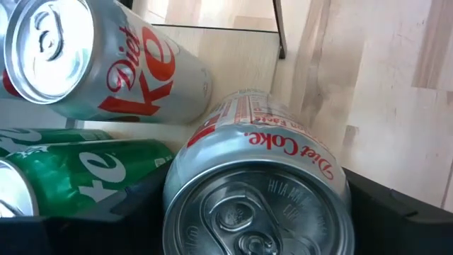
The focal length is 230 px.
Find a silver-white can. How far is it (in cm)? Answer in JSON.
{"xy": [257, 198], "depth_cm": 6.7}
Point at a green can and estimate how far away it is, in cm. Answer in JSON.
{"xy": [60, 176], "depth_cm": 11.2}
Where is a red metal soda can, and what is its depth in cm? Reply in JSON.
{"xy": [8, 92], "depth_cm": 13.3}
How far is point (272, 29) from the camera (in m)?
0.237
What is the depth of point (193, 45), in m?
0.211
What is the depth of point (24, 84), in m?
0.106
